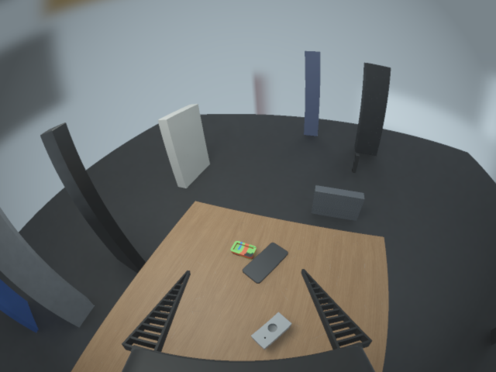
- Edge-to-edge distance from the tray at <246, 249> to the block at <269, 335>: 7.8 inches
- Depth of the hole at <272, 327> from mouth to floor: 0.7 inches
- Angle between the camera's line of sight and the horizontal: 36 deg
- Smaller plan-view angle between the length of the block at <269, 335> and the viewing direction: 53 deg
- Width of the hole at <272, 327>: 0.9 inches
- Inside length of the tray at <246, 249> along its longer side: 2.4 inches
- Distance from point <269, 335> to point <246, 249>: 11.2 inches
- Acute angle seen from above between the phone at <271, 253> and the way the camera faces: 48 deg
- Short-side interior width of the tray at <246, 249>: 1.2 inches
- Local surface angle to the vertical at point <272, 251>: 90 deg
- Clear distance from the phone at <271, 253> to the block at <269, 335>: 4.3 inches
